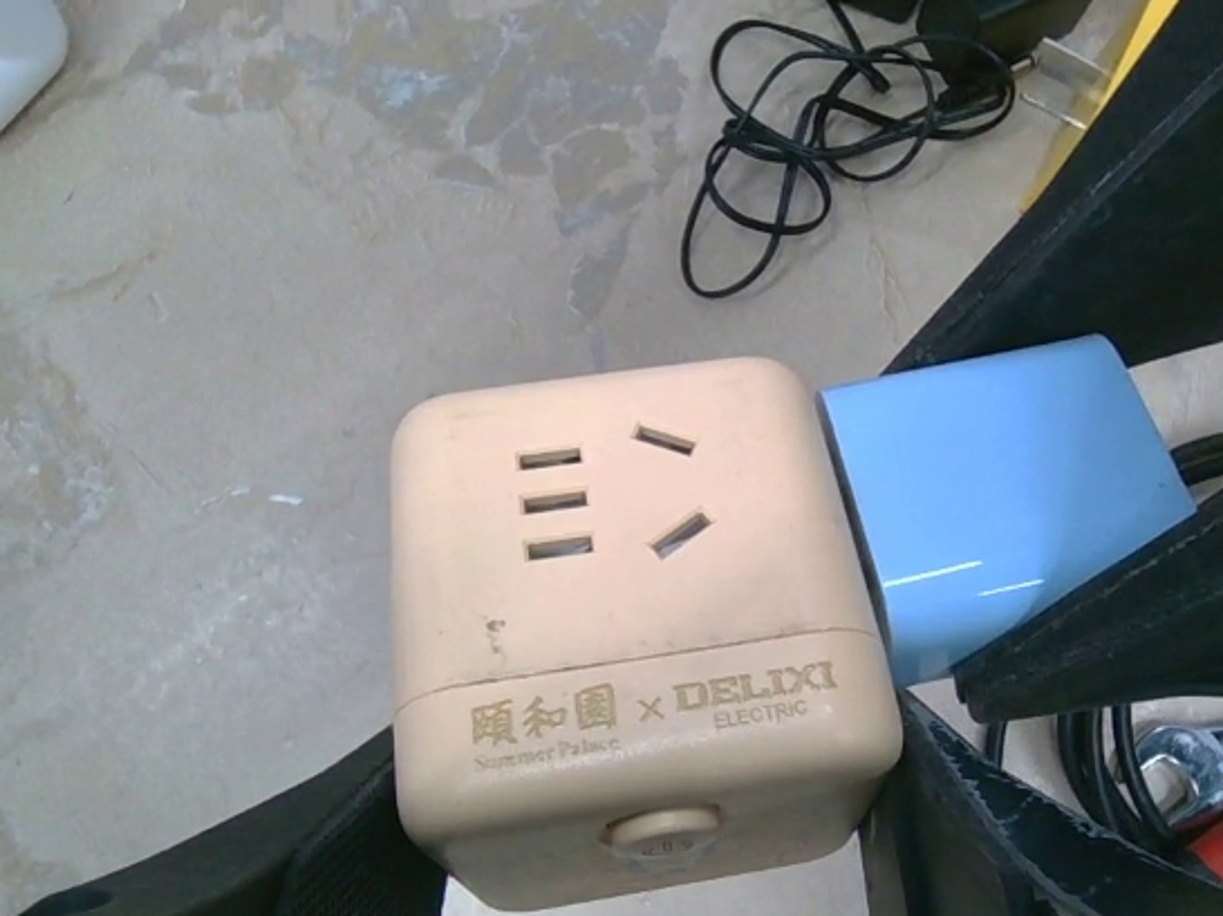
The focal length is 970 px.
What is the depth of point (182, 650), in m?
0.28
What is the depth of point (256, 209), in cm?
30.0
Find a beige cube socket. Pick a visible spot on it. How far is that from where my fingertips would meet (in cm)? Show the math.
Where the fingertips would meet: pixel (677, 704), depth: about 14.8 cm
Beige cube socket: pixel (646, 726), depth: about 10.1 cm
Forward = object depth - fingertip depth = 10.1 - 14.8 = -4.7 cm
Right of the fingertips: about -0.1 cm
Down from the fingertips: about -0.5 cm
Total distance = sqrt(forward^2 + right^2 + down^2) = sqrt((-4.7)^2 + (-0.1)^2 + (-0.5)^2) = 4.7 cm
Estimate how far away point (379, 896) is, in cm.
10.4
